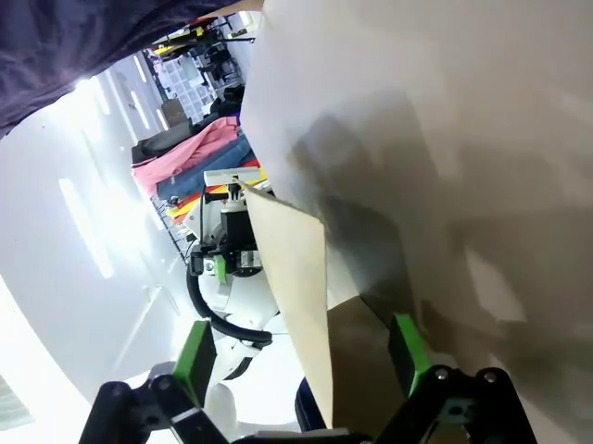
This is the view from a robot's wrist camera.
further back: the spot at <291, 142> or the spot at <56, 228>: The spot at <56, 228>
the spot at <290, 46> observed depth: 18 centimetres
closer to viewer the spot at <527, 144> vs the spot at <211, 36>: The spot at <527, 144>
estimated depth of the spot at <24, 221>: 200 centimetres
distance camera to the spot at <129, 170>: 498 centimetres
the spot at <24, 221> distance from the spot at <527, 144>: 292 centimetres
distance from the spot at <290, 46> to the spot at <211, 36>: 616 centimetres
